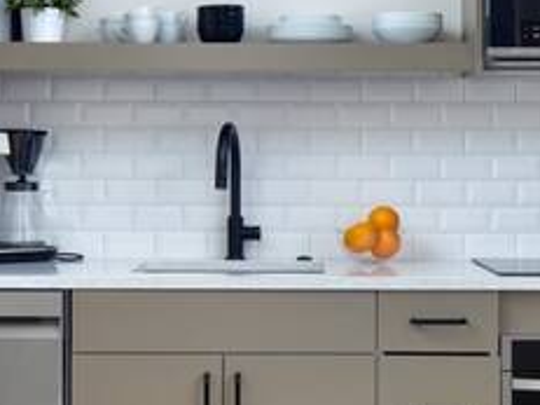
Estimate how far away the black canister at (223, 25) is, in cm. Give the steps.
Edge pixels: (195, 23), (244, 23)
Real size ≈ 14.0 cm
Apparent size = 244 − 195 = 49 px
Focal length ≈ 1320 px
Distance from the camera = focal length × real size / apparent size = 1320 × 14.0 / 49 = 377.1 cm
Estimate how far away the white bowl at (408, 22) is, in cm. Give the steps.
Edge pixels: (373, 23), (444, 23)
Real size ≈ 20.1 cm
Apparent size = 444 − 373 = 71 px
Distance from the camera = focal length × real size / apparent size = 1320 × 20.1 / 71 = 373.7 cm
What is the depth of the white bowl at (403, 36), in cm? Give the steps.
Edge pixels: (375, 35), (440, 34)
Real size ≈ 18.5 cm
Apparent size = √((440 − 375)² + (35 − 34)²) = 65 px
Distance from the camera = focal length × real size / apparent size = 1320 × 18.5 / 65 = 375.7 cm
